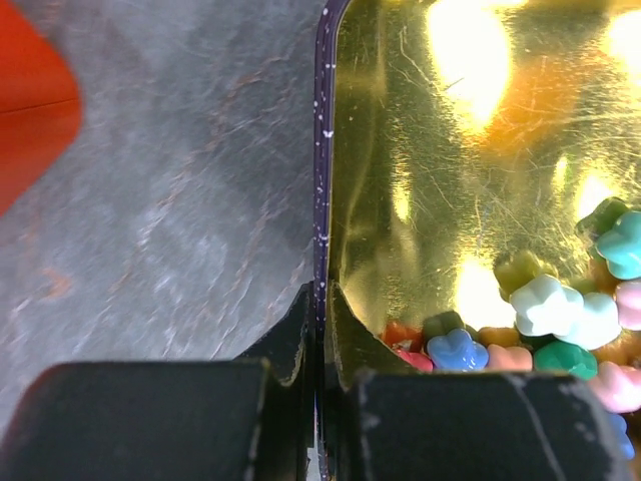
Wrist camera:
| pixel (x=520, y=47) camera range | 12.2 centimetres. |
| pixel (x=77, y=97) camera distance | 13.6 centimetres. |
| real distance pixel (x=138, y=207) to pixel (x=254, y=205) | 4.7 centimetres. |
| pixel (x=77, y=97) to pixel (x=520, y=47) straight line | 14.9 centimetres. |
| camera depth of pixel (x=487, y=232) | 14.9 centimetres. |
